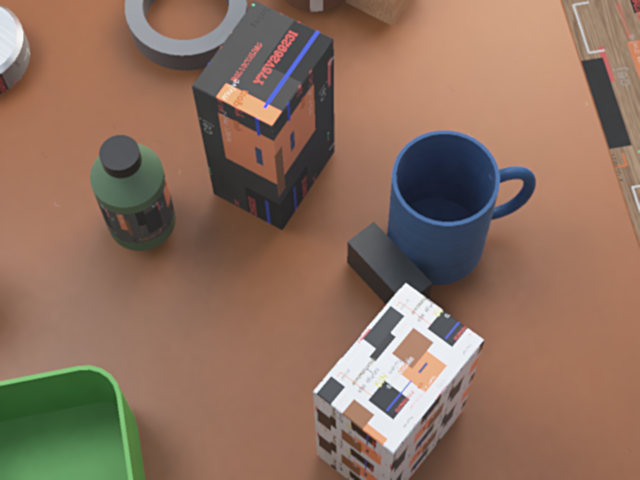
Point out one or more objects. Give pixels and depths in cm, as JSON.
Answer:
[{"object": "block", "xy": [384, 264], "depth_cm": 95.7}, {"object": "box", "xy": [395, 390], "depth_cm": 79.3}]

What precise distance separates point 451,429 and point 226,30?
0.394 metres

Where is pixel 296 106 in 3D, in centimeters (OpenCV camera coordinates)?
(-1.7, -9.6, 88.9)

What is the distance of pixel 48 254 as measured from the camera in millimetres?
1010

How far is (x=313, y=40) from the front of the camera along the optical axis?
0.891 metres

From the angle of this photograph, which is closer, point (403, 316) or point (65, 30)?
point (403, 316)

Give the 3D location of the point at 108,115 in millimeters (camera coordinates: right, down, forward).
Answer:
(-182, -107, 1064)

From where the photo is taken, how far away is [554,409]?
3.112 feet

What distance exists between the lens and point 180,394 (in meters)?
0.958

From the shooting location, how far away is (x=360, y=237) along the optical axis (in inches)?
38.05

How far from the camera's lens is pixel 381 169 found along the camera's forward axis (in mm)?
1038

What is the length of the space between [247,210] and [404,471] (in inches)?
10.44

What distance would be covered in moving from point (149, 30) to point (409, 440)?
461mm

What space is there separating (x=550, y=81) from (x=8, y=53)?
1.526 feet

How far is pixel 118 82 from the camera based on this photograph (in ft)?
3.536

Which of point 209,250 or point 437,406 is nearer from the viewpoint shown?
point 437,406

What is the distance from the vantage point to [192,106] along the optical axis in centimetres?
106.7

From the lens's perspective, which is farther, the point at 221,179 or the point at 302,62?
the point at 221,179
